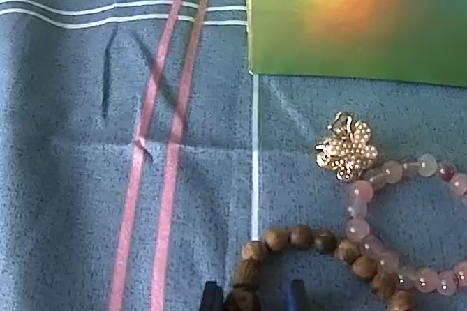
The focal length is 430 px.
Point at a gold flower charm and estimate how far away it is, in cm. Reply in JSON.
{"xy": [349, 153], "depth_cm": 14.7}
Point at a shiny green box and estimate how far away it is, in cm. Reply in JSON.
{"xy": [380, 1], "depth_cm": 14.6}
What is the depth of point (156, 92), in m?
0.18
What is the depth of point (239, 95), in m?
0.18
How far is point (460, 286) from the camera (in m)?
0.13
